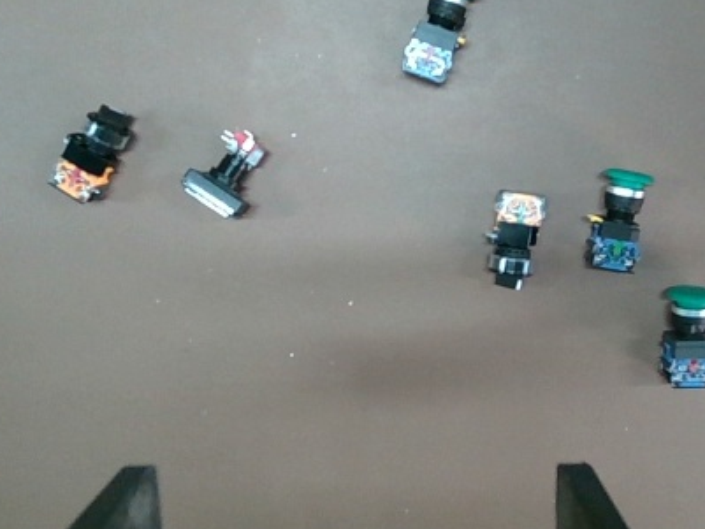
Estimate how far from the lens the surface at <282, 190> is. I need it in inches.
22.1
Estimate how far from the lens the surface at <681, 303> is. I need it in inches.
20.4
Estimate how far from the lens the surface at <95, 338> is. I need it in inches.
23.7
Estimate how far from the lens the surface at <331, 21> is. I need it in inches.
21.0
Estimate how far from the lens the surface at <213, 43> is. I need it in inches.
21.5
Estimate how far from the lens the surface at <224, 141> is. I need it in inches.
22.0
